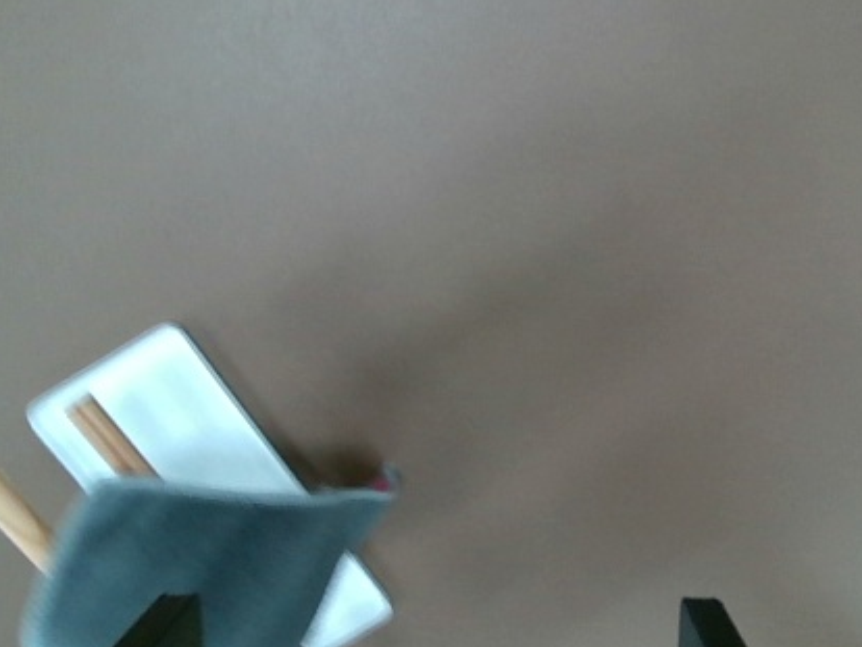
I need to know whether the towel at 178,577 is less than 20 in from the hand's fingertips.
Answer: Yep.
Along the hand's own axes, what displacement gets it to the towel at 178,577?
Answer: 5.6 in left, 3.5 in down and 8.5 in forward.
